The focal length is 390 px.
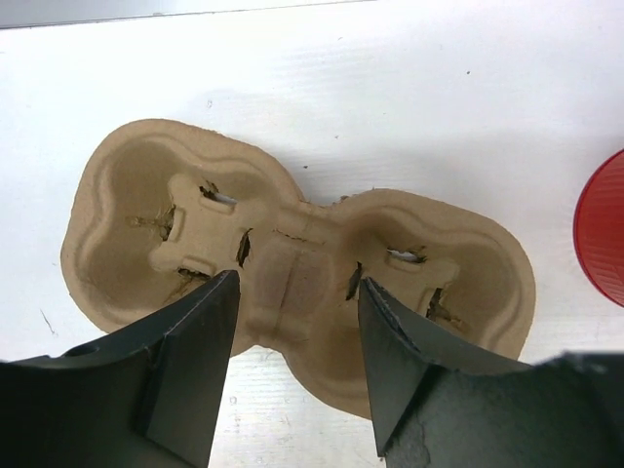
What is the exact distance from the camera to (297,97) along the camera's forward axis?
23.3cm

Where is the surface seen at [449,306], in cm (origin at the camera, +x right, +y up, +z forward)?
(7.4, -3.6, 20.3)

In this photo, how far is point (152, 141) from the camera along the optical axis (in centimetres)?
17.4

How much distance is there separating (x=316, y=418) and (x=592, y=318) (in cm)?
18.0

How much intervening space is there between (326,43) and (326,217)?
0.122 meters

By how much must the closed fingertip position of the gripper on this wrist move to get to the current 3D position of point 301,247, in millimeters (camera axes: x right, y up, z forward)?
(1, 13, 26)

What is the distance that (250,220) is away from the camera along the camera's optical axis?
19.9 cm

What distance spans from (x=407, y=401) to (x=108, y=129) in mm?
245

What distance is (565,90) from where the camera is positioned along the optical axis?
22.2 cm

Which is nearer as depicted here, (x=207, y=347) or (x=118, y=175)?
(x=207, y=347)

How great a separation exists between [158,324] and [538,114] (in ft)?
0.774

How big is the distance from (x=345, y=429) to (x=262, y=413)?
0.177 ft

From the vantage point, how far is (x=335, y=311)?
179mm

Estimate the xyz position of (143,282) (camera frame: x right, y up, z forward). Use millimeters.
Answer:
(-86, -23, 198)

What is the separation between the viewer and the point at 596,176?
0.221 metres

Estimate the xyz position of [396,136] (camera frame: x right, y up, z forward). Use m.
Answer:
(0.052, 0.061, 0.230)

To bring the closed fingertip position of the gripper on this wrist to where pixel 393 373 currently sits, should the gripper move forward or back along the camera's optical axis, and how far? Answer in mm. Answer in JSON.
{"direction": "back", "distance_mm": 64}

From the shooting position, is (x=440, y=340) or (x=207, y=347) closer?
(x=440, y=340)

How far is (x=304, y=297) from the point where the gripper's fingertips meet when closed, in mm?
28

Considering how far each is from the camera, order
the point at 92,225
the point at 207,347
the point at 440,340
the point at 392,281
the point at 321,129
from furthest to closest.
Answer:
the point at 321,129
the point at 392,281
the point at 92,225
the point at 207,347
the point at 440,340

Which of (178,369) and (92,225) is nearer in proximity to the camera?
(178,369)

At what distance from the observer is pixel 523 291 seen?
0.166 metres

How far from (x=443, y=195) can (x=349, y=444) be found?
167 mm

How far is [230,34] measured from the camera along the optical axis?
0.233 metres

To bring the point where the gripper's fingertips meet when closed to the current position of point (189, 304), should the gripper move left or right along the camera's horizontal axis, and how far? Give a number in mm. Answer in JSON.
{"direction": "left", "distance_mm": 29}

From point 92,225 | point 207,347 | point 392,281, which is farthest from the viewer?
point 392,281

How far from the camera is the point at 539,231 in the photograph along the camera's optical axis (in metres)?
0.228
